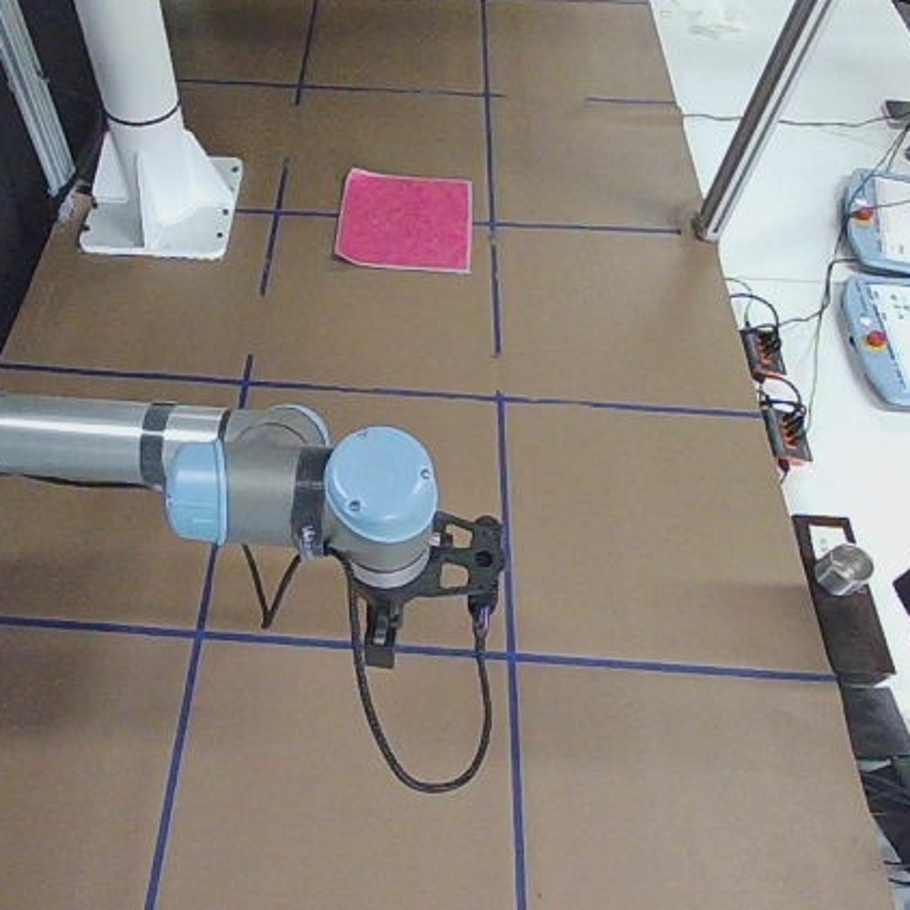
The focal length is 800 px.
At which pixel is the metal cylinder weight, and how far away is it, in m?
(842, 570), 1.081 m
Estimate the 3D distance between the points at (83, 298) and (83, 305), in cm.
1.2
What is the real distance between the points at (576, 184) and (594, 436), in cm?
57.9
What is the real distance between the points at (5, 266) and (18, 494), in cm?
54.8
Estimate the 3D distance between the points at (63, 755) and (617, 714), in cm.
66.3
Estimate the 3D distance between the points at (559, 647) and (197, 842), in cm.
48.7
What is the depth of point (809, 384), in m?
1.361
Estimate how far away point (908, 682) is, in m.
1.085
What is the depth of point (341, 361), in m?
1.275
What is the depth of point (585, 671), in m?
0.994
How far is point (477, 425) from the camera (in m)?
1.204
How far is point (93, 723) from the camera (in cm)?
95.9
